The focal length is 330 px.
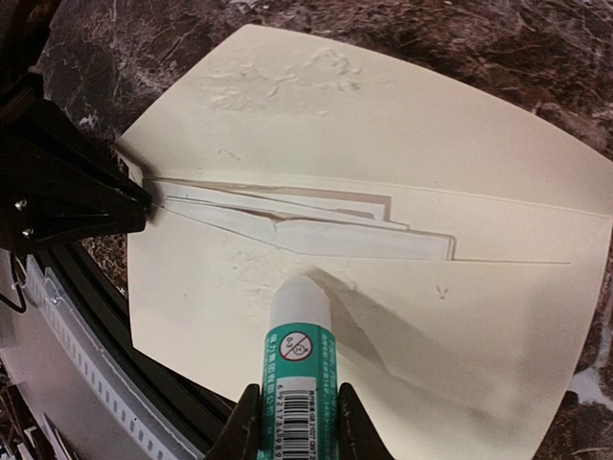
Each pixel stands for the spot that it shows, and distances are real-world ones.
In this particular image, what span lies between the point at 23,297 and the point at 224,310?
0.32m

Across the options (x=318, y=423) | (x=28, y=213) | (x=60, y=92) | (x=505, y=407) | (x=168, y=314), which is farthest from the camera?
(x=60, y=92)

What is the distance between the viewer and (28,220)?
12.2 cm

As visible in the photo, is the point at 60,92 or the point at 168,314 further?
the point at 60,92

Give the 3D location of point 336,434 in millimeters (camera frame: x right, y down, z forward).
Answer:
(10, 53, 74)

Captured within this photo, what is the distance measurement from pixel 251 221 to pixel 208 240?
0.03m

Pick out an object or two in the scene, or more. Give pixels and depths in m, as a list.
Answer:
- green-and-white glue stick [299, 369]: 0.086 m
- cream envelope [383, 163]: 0.103 m
- white letter [369, 242]: 0.110 m

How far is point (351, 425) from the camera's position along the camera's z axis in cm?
6.9

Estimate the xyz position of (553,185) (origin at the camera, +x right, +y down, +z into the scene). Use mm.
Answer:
(80, -14, 80)

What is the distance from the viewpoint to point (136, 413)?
0.636ft

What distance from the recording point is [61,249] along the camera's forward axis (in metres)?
0.22

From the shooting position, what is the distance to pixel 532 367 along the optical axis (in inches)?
3.44

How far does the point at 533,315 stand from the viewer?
0.284ft

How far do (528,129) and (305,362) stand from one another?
0.10 m

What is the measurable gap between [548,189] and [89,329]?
28.2cm

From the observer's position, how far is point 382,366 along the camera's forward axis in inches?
4.44

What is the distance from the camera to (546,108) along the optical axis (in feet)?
0.26

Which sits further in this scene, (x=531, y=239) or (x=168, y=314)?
(x=168, y=314)
